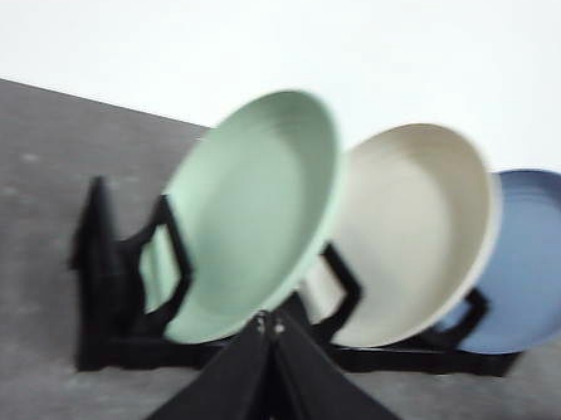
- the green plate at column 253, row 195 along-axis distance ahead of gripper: 30.3 centimetres
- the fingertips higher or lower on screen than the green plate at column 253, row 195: lower
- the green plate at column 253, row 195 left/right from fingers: left: 1.3 centimetres
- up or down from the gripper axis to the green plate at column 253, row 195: down
